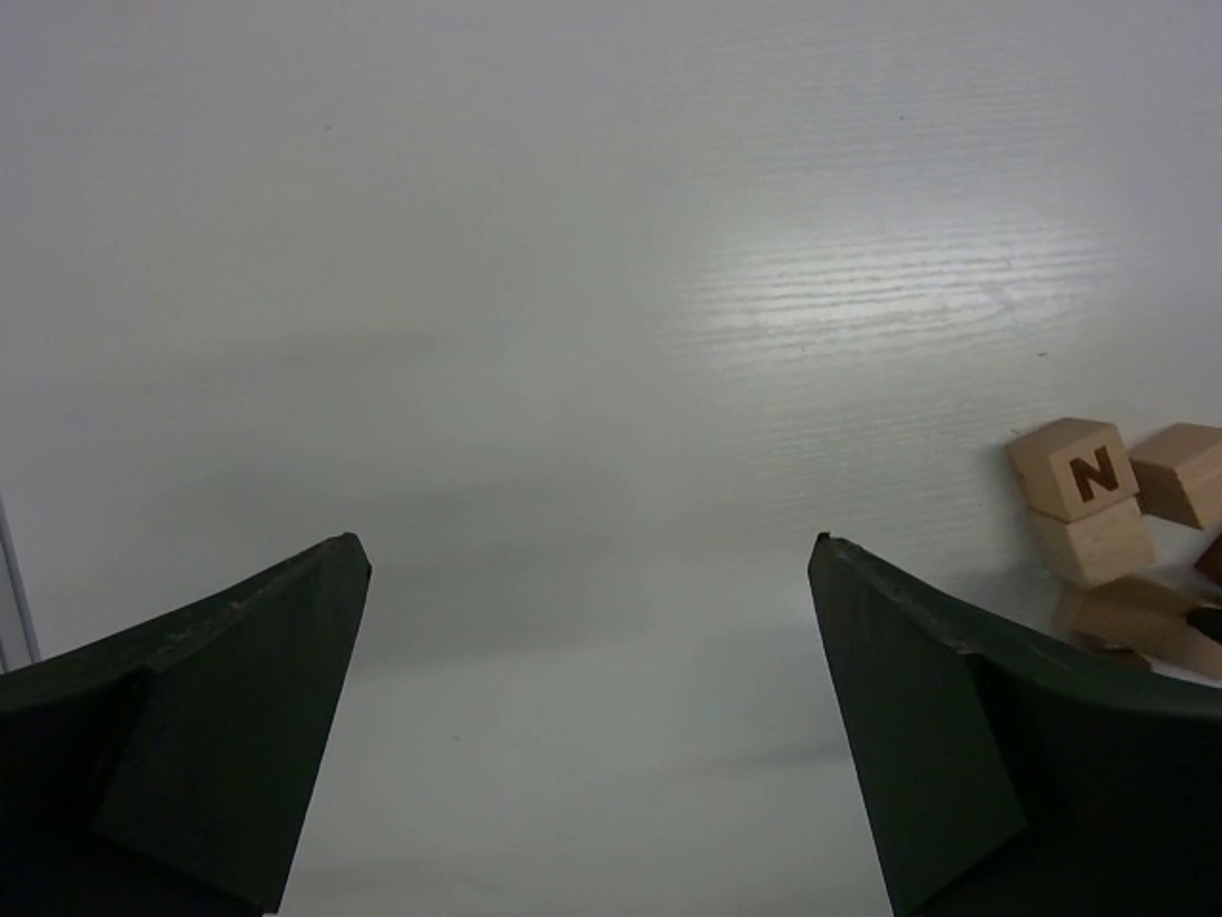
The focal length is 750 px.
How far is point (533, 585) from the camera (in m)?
0.314
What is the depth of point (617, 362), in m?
0.301
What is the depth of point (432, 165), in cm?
28.8
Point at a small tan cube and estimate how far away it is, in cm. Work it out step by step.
Location: (1072, 467)
Endpoints: (1055, 423), (1091, 514)
Apparent size = sqrt((1091 - 1055)^2 + (514 - 423)^2) = 98 px
Actual size ≈ 3.8 cm
Distance = focal length * actual size / apparent size = 750 * 3.8 / 98 = 29.1 cm
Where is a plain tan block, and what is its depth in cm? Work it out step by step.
Location: (1177, 463)
Endpoints: (1176, 426), (1176, 520)
Apparent size = 520 - 426 = 94 px
Actual size ≈ 3.9 cm
Distance = focal length * actual size / apparent size = 750 * 3.9 / 94 = 31.1 cm
